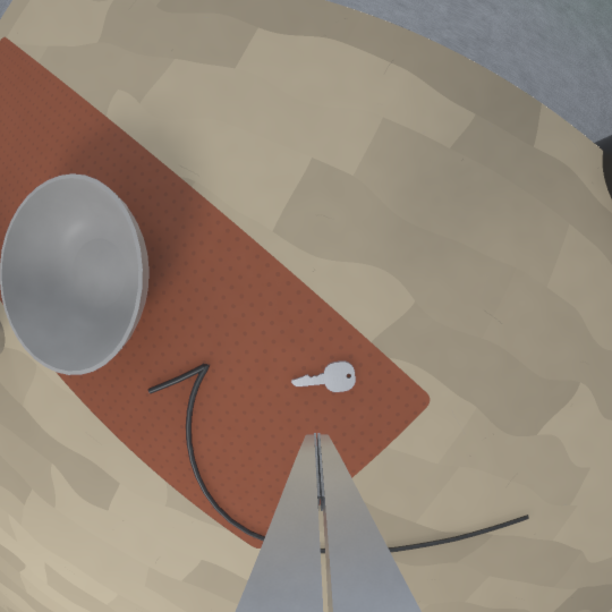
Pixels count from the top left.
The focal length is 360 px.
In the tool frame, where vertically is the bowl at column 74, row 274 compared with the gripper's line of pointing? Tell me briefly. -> Estimate: 5.1 centimetres up.
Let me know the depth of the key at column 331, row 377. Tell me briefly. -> About 25.9 centimetres.
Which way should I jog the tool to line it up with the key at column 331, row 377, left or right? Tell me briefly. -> Looks like right.
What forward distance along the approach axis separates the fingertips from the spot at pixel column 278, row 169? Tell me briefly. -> Around 13.5 centimetres forward.
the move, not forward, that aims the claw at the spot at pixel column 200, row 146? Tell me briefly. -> Roughly 8.5 centimetres to the left and 14.8 centimetres up.
